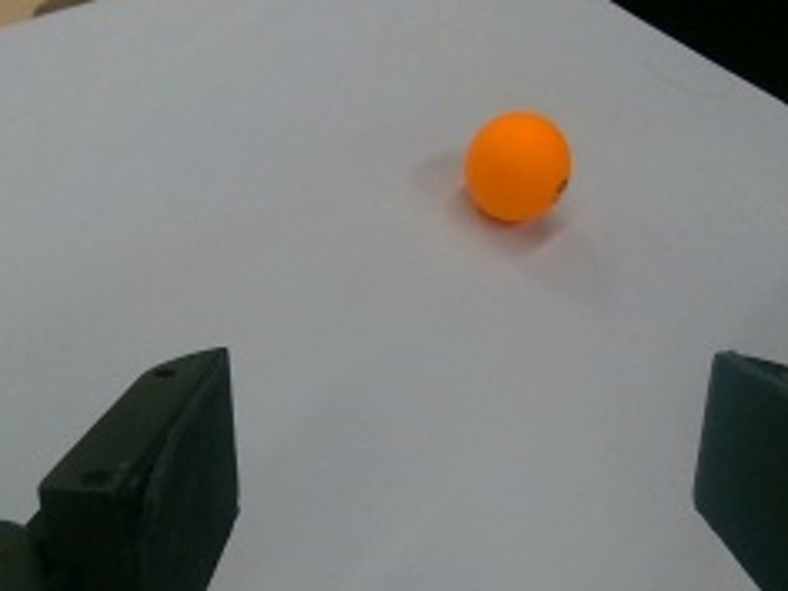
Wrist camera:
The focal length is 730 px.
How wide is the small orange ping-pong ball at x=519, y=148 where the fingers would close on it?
0.04 metres.
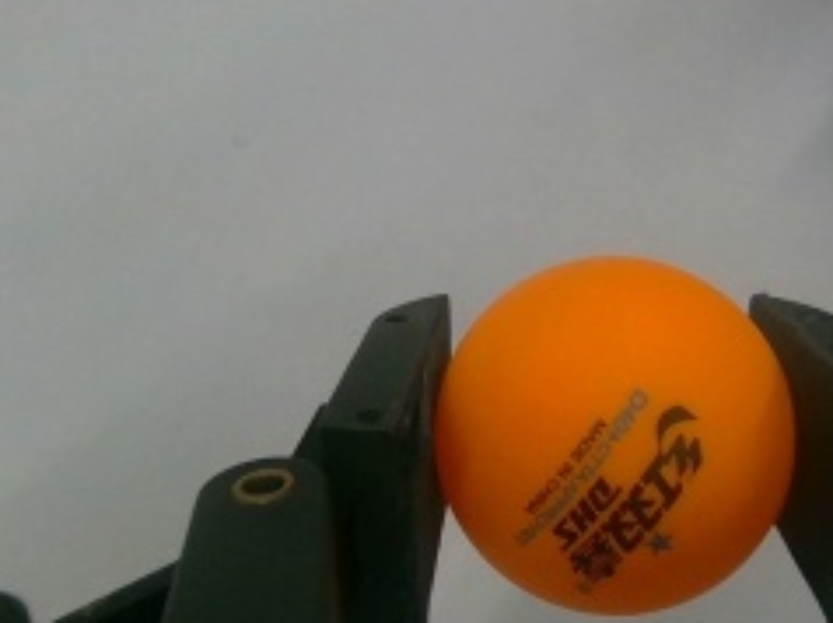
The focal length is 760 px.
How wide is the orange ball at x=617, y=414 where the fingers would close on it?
0.04 metres.
